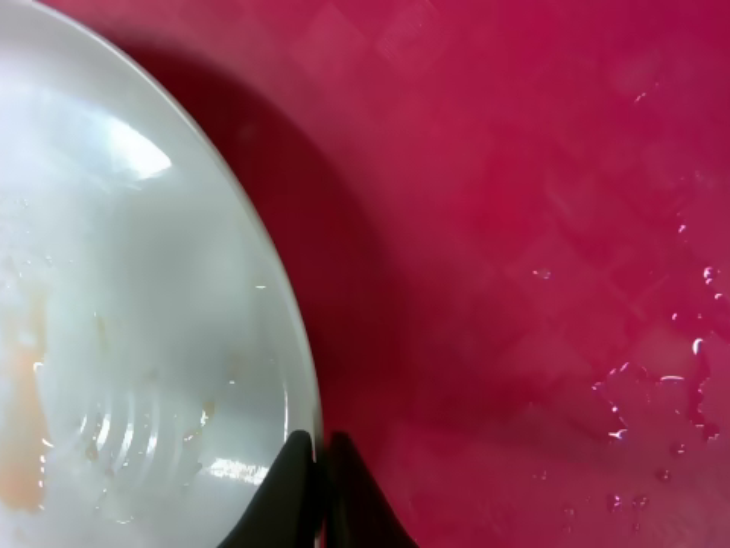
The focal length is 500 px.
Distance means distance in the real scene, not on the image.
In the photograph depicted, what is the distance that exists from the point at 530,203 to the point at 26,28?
0.11 metres

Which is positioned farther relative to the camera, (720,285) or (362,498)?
(720,285)

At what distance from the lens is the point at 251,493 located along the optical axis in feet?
0.37

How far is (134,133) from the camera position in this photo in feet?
0.34

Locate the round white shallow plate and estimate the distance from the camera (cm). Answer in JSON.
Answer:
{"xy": [67, 274], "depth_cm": 11.5}

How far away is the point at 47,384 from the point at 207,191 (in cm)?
7.0

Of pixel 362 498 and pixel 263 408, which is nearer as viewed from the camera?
pixel 362 498

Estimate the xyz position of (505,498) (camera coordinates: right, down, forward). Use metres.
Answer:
(0.029, 0.047, 0.105)

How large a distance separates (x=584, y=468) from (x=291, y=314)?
0.07 meters

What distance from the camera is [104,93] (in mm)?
104

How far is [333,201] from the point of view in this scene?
10.3 cm

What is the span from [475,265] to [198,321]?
0.202ft

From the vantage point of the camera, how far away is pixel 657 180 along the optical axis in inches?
3.60

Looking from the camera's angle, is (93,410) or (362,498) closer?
(362,498)

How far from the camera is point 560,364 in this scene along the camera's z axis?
0.326ft

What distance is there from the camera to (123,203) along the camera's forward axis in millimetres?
109

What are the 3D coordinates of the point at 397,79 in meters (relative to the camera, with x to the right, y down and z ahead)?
(0.006, -0.038, 0.097)

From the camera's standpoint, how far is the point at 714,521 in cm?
9.9
